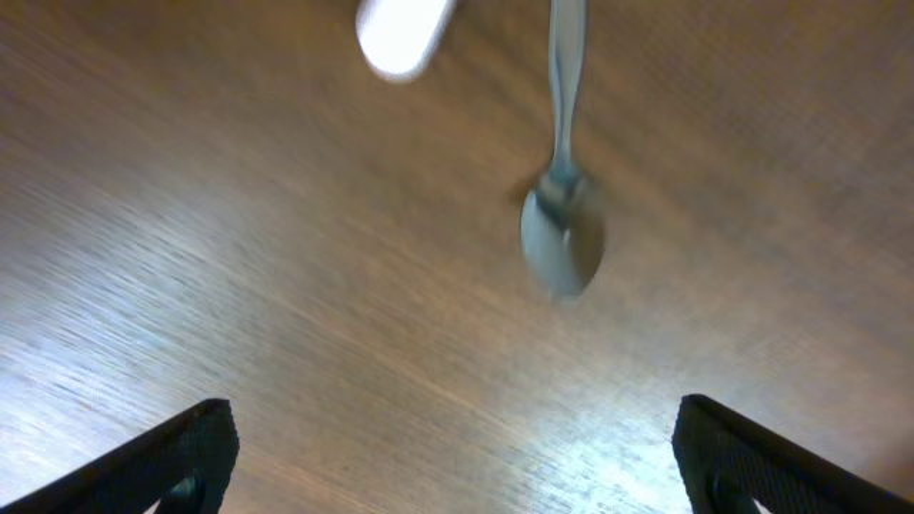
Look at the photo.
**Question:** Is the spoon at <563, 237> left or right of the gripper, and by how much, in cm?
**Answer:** right by 3.7 cm

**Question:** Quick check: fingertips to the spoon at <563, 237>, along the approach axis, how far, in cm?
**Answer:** approx. 7.6 cm

